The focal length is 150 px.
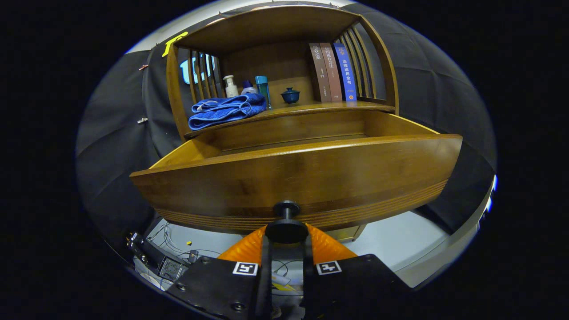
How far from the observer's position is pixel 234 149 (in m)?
0.448

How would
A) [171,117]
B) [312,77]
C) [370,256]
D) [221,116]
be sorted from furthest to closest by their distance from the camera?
[171,117], [312,77], [221,116], [370,256]

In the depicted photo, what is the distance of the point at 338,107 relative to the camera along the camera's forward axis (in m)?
0.265

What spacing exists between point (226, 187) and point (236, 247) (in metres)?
0.065

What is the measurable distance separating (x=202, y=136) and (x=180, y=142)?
0.966 metres

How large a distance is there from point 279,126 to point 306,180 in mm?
325

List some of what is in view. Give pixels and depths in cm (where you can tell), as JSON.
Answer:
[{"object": "white pump bottle", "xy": [231, 86], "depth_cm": 42.5}, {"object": "black box", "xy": [169, 266]}, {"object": "wooden drawer", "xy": [302, 178], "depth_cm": 12.0}, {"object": "folded blue towel", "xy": [226, 111], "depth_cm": 28.6}, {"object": "shelf roof", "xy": [266, 26]}, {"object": "small blue lidded cup", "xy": [290, 95], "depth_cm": 45.3}]

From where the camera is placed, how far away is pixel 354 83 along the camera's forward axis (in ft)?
1.212

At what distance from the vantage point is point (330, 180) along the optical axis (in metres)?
0.121

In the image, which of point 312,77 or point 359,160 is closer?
point 359,160

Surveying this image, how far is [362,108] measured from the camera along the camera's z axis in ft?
0.855

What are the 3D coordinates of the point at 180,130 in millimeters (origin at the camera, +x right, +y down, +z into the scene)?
(-277, -106, 288)

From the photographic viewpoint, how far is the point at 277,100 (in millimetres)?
574

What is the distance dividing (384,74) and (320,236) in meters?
0.399

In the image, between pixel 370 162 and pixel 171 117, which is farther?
pixel 171 117

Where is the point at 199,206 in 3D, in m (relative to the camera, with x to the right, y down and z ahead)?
(-0.103, 0.054, 0.142)

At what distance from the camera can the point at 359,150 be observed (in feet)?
0.349

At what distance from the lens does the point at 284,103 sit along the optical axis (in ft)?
1.682
